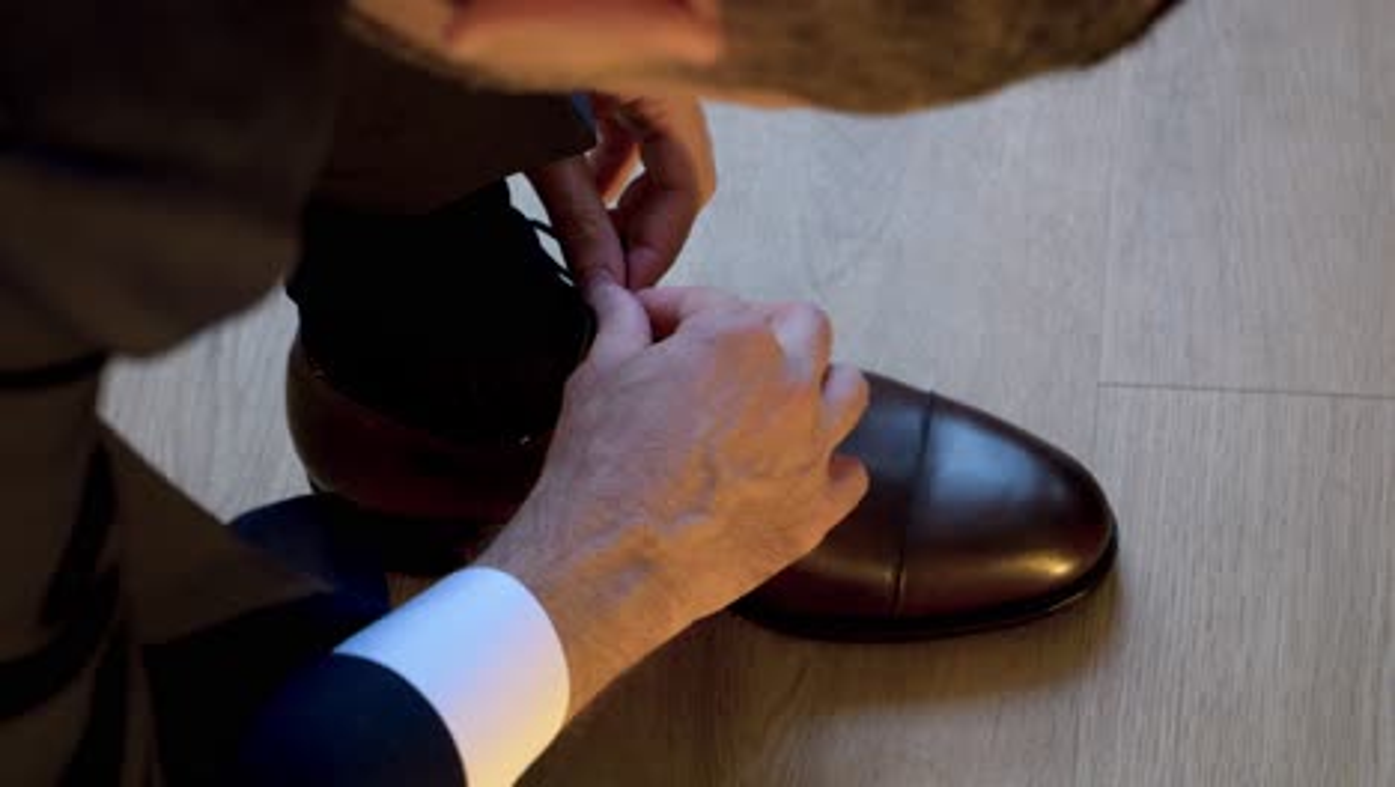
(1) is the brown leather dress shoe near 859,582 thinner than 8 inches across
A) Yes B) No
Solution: A
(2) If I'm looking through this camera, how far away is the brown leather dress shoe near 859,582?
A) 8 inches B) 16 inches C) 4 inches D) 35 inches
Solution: D
